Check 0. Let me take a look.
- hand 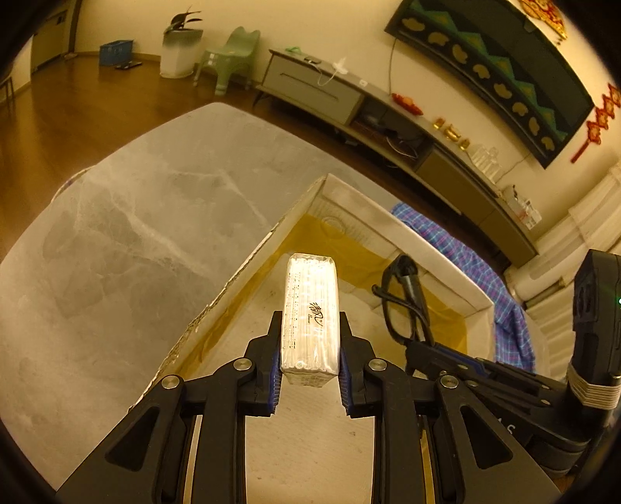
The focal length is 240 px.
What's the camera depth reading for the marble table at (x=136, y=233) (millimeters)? 220 mm
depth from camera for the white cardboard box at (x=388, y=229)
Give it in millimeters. 197 mm
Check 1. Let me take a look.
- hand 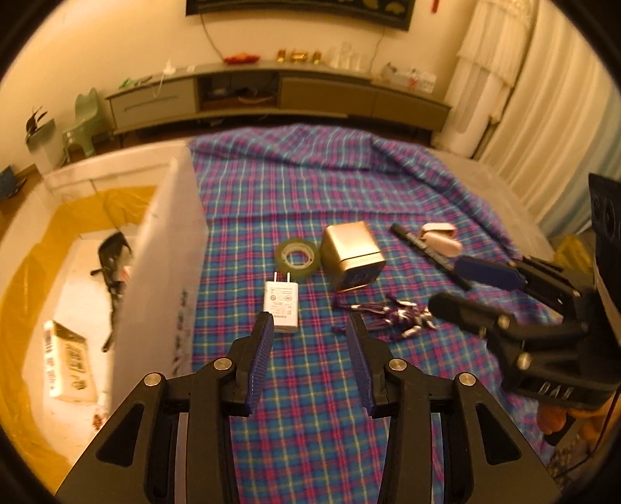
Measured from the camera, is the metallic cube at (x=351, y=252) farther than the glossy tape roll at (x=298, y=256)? no
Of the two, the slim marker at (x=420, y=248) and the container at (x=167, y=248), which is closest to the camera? the container
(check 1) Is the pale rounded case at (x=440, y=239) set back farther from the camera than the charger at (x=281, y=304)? yes
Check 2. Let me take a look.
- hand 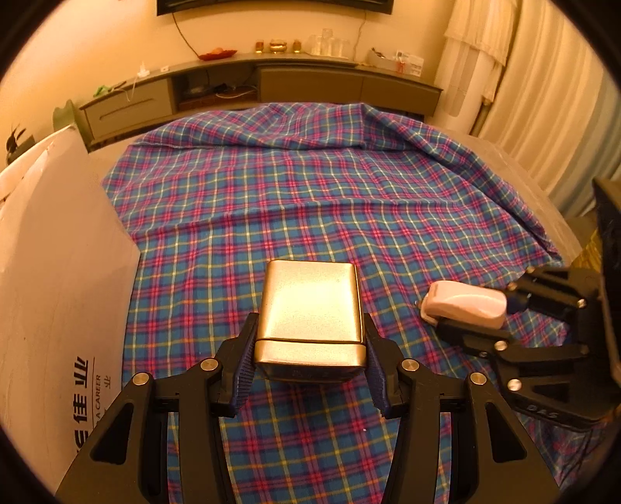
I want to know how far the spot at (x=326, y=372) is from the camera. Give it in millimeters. 92 mm
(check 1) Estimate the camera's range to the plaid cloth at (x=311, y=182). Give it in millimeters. 328 mm
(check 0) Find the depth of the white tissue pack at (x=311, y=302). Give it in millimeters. 98 mm
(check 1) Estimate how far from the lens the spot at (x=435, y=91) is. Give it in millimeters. 1362 mm
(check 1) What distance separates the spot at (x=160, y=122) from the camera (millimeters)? 1099 mm
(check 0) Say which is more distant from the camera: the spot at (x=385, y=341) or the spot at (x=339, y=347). the spot at (x=385, y=341)
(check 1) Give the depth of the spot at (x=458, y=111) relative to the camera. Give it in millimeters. 1205 mm
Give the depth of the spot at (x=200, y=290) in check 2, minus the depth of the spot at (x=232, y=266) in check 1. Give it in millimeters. -92 mm
